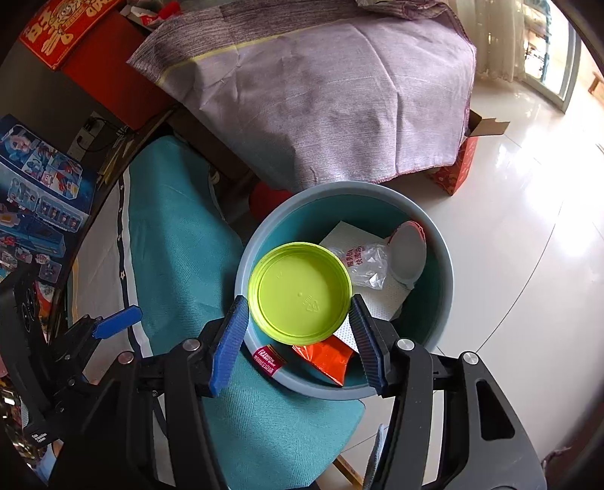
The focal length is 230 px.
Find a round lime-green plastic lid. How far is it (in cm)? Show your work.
Pixel: (298, 288)
Endpoints: (287, 344), (310, 243)
Span in the image = √((310 - 287)² + (344 - 243)²) = 104 px
Actual span ≈ 5.9 cm
Distance from the camera = focal length × actual span / span in the image = 230 × 5.9 / 104 = 13.0 cm
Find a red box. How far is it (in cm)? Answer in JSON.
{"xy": [449, 177], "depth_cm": 54.6}
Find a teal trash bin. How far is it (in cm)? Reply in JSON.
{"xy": [374, 208], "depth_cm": 26.3}
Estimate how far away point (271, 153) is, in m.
0.319
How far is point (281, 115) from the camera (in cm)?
28.8
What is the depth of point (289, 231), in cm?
30.5
